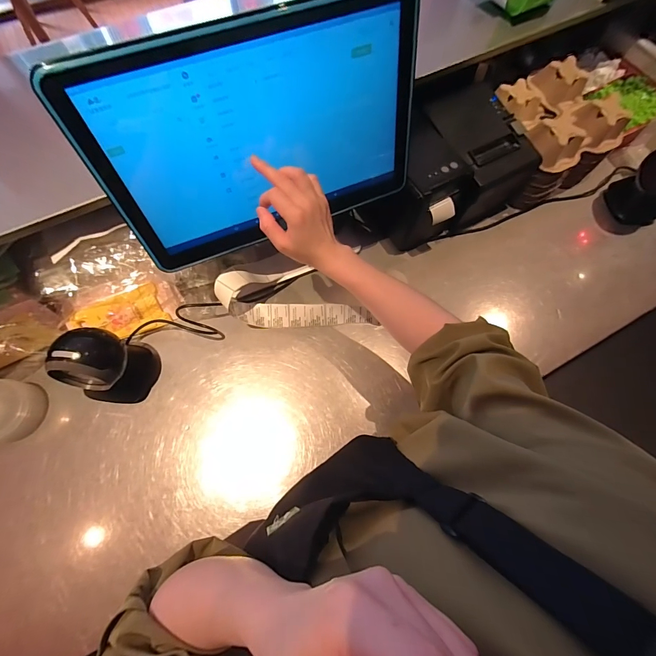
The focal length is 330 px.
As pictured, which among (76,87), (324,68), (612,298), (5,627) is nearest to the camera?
(76,87)

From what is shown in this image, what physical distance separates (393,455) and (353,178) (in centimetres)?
37.3

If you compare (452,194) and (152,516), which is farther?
(452,194)

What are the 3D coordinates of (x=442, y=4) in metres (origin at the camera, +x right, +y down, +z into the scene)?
(0.211, -0.593, 0.607)

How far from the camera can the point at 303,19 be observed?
0.332 meters

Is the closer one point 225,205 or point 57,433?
point 225,205

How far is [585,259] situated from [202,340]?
73.3 cm

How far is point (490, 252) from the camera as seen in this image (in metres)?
0.657

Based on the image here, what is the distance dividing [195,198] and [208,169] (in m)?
0.042

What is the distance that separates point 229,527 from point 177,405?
7.79 inches

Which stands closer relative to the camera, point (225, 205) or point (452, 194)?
point (225, 205)

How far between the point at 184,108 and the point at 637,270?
810 millimetres

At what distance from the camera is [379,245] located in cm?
64.3

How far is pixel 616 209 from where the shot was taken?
66.8 centimetres

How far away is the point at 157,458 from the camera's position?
1.648 ft

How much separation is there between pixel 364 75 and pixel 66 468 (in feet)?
2.219

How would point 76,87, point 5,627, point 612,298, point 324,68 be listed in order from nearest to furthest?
point 76,87 < point 324,68 < point 5,627 < point 612,298

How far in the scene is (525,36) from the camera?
0.560m

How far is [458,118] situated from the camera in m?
0.571

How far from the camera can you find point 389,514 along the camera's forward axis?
253mm

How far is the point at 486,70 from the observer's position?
23.61 inches

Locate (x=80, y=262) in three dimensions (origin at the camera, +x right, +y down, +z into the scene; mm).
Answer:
(-365, -97, 488)

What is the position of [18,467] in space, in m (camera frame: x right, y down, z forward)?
(-0.462, 0.208, 0.494)
